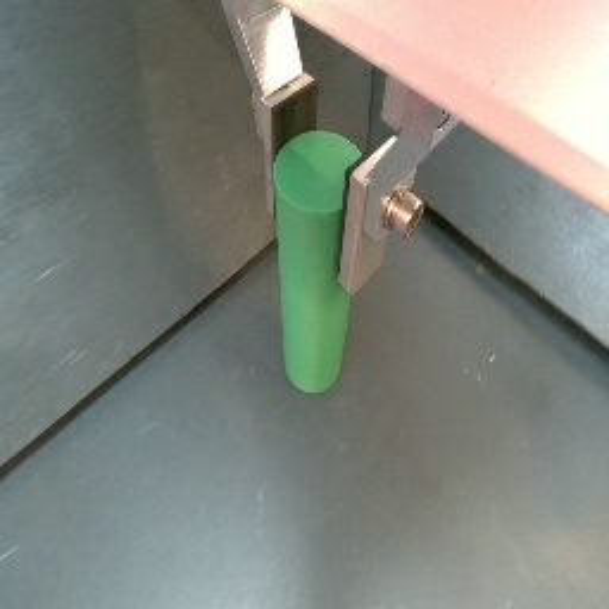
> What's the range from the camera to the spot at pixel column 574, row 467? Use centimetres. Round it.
18 centimetres
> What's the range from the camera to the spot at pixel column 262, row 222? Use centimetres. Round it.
24 centimetres
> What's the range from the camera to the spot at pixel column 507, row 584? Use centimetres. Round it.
16 centimetres
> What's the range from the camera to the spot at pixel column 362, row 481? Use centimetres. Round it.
18 centimetres
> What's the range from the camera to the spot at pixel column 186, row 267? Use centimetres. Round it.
22 centimetres
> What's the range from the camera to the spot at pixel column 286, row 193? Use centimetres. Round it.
13 centimetres
